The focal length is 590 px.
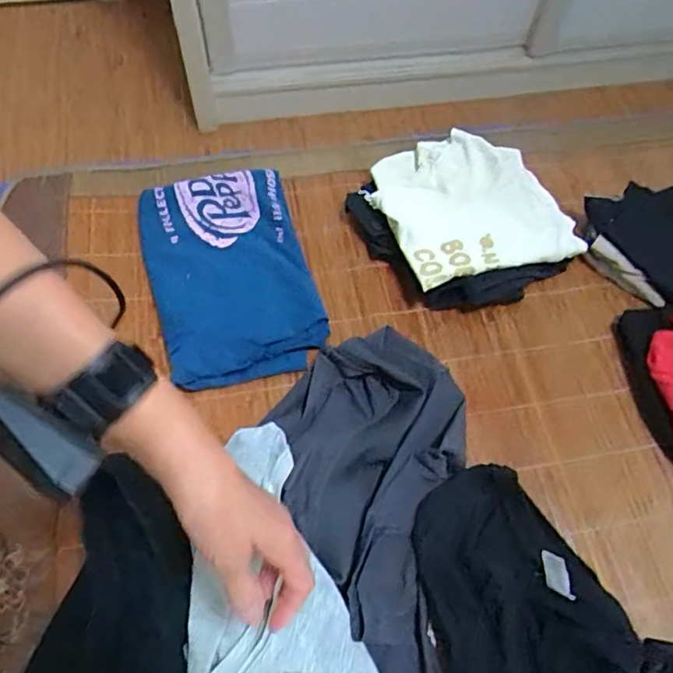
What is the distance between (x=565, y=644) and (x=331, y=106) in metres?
1.536

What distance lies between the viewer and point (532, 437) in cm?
65.8

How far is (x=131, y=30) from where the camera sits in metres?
1.547

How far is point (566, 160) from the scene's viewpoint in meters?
0.883

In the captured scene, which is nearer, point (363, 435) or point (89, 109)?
point (363, 435)

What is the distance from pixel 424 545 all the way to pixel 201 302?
36.5cm

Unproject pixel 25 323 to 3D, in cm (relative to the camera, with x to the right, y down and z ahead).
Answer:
(-17.4, -0.7, 33.0)

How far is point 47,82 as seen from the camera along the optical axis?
1.674 meters

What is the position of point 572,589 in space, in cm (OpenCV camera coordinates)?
(22.2, 23.7, 55.2)

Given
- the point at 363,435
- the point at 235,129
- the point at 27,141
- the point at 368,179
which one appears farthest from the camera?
the point at 27,141

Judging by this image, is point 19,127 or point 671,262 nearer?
point 671,262

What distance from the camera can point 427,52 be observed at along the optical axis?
162.4cm

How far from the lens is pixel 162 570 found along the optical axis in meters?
0.523

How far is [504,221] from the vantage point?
2.310 ft

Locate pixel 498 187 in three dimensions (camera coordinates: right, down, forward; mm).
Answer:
(209, -192, 757)

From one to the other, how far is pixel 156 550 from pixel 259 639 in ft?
0.399

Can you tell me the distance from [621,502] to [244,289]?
1.570 ft

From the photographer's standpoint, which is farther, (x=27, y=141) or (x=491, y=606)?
(x=27, y=141)

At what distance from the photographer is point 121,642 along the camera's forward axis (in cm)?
49.6

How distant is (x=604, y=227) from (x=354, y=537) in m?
0.505

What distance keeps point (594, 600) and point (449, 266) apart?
0.372 m

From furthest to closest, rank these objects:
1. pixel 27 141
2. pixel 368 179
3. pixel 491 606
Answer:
pixel 27 141, pixel 368 179, pixel 491 606

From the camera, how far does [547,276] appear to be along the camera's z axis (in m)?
0.758
